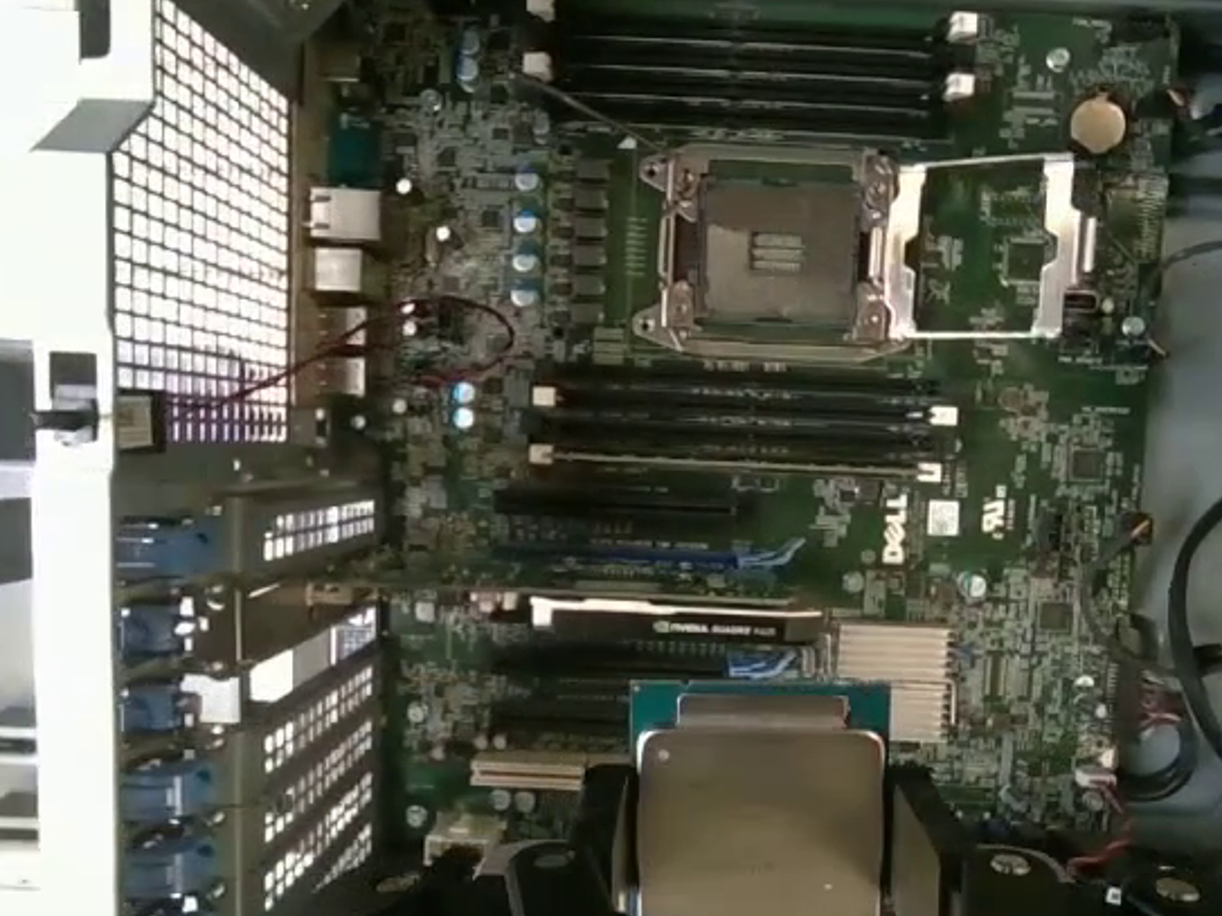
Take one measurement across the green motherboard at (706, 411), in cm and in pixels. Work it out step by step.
Actual span ≈ 28.6 cm
Opposite edges: (381, 411), (1144, 411)
Span in the image = 1144 - 381 = 763 px
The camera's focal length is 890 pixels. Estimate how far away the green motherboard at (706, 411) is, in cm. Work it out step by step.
Depth = focal length * actual span / span in the image = 890 * 28.6 / 763 = 33.4 cm
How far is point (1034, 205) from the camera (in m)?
0.326
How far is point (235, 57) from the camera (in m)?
0.253
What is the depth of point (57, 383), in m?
0.183
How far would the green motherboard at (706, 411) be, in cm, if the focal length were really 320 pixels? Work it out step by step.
Depth = focal length * actual span / span in the image = 320 * 28.6 / 763 = 12.0 cm
